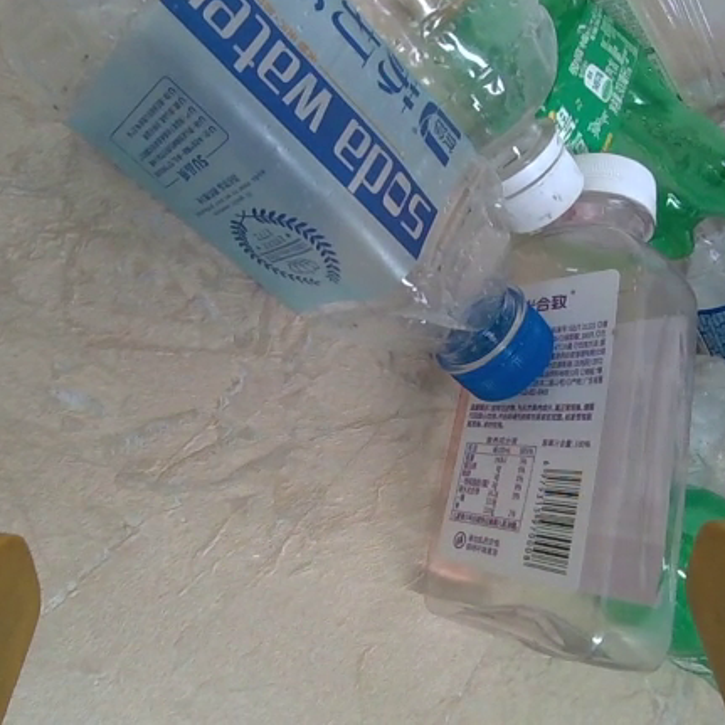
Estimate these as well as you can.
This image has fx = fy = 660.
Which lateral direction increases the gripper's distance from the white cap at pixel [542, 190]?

left

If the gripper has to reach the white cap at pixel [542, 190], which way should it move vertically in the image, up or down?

up

